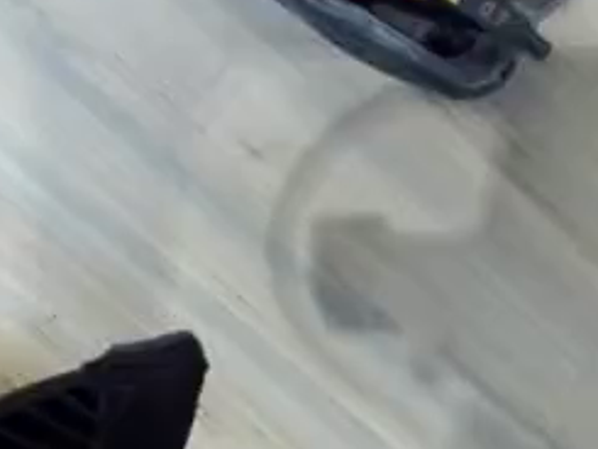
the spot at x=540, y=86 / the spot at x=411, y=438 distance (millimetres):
194
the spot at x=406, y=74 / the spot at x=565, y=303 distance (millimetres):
156
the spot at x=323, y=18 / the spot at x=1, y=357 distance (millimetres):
258
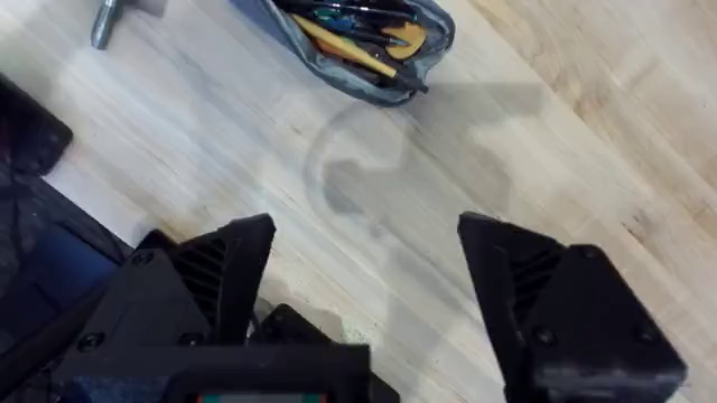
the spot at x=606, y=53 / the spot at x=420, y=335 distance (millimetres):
370
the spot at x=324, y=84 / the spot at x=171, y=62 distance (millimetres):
161
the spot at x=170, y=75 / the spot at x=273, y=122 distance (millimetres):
117
